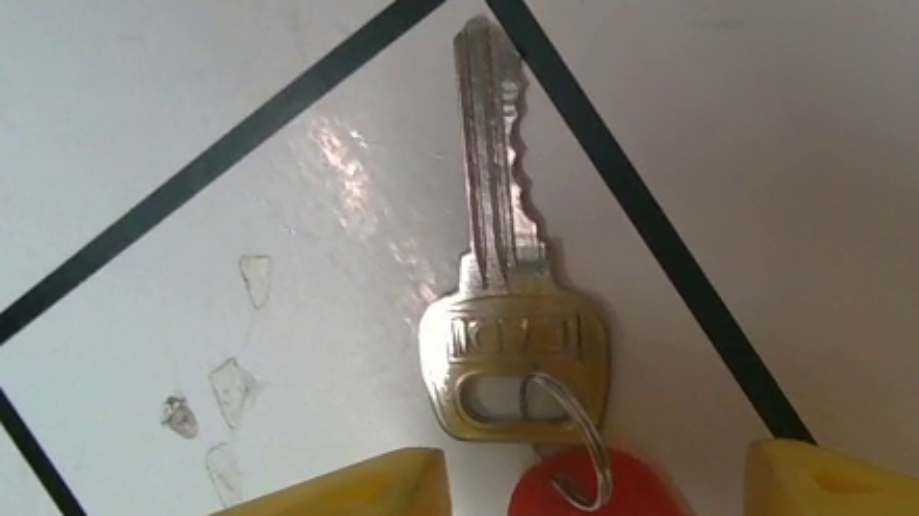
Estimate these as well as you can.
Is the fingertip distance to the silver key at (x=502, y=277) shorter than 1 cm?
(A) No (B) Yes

A

